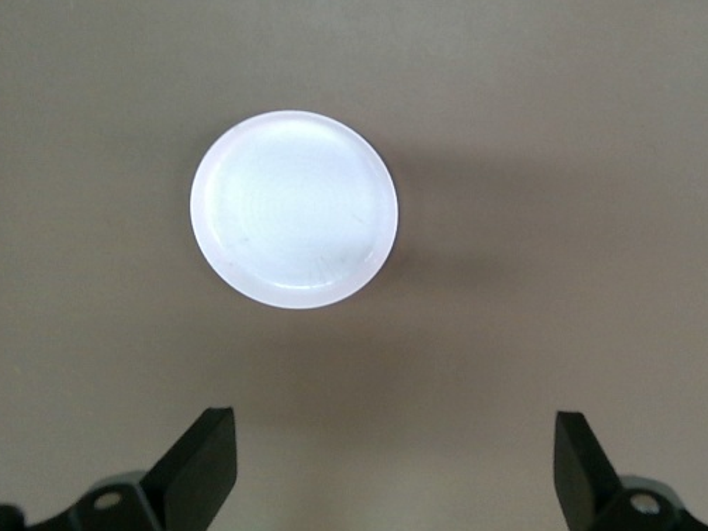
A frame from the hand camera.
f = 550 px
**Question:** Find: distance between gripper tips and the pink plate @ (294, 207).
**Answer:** 376 mm

